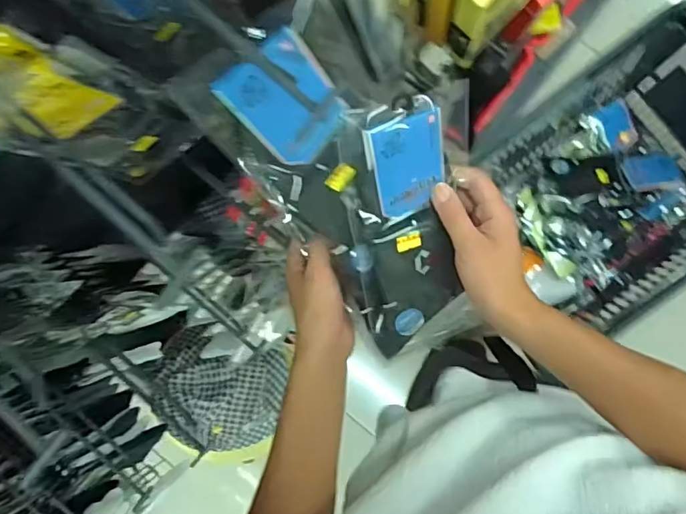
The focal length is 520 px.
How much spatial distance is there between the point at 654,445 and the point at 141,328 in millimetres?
746

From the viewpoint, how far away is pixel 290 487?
1.462ft

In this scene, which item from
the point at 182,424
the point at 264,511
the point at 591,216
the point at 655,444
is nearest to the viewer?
the point at 655,444

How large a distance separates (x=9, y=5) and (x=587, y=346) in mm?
489

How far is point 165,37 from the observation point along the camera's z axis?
473mm

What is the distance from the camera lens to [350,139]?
39.0cm

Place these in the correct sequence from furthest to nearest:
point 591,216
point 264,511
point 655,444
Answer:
1. point 591,216
2. point 264,511
3. point 655,444

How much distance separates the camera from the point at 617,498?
0.333 meters

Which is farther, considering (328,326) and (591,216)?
(591,216)

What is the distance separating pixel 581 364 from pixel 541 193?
59.4cm

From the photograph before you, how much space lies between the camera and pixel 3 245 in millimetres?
760

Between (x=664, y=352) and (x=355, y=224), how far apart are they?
1.406m

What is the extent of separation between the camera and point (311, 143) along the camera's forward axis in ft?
1.254

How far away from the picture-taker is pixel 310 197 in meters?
0.402

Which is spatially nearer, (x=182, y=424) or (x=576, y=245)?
(x=576, y=245)

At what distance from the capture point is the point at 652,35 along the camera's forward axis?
2.432 feet

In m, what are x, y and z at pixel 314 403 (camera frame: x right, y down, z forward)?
(-0.024, 0.126, 0.456)

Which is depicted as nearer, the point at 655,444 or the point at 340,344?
the point at 655,444

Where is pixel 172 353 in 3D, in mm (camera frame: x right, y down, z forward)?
(-408, 233, 1308)

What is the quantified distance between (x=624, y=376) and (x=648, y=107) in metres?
0.713

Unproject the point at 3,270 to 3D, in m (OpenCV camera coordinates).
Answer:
(-0.359, 0.014, 0.591)

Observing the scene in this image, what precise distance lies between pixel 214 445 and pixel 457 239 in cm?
101.0

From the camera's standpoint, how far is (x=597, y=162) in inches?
34.49
